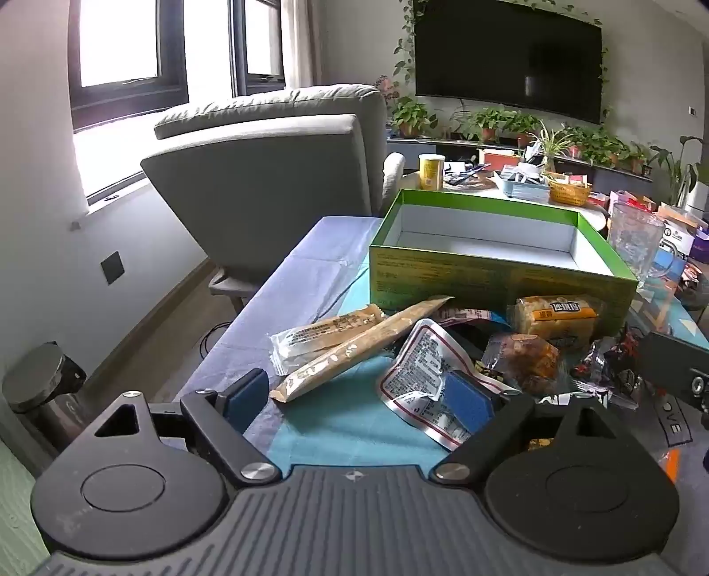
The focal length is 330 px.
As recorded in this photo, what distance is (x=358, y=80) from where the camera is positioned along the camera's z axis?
87.61 inches

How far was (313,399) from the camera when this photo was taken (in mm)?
238

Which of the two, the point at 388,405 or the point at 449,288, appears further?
the point at 449,288

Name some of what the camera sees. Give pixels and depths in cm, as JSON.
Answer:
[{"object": "long tan wrapped bar", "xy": [354, 349], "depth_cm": 24.9}]

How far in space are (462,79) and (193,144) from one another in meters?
2.288

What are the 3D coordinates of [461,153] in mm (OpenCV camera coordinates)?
(797, -1063, 2205)

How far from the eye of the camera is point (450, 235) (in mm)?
476

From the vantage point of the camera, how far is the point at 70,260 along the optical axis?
2.353 ft

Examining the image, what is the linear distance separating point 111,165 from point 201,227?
0.567 meters

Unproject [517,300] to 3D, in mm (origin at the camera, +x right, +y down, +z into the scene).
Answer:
(142, 3, 263)

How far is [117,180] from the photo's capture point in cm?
97.1

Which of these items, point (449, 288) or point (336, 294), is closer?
point (449, 288)

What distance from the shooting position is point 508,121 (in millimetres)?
2056

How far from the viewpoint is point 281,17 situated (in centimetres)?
169.7

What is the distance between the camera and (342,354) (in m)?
0.247

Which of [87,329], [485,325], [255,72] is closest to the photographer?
[485,325]

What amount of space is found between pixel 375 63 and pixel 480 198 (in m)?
2.374

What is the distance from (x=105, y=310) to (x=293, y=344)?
0.982 meters
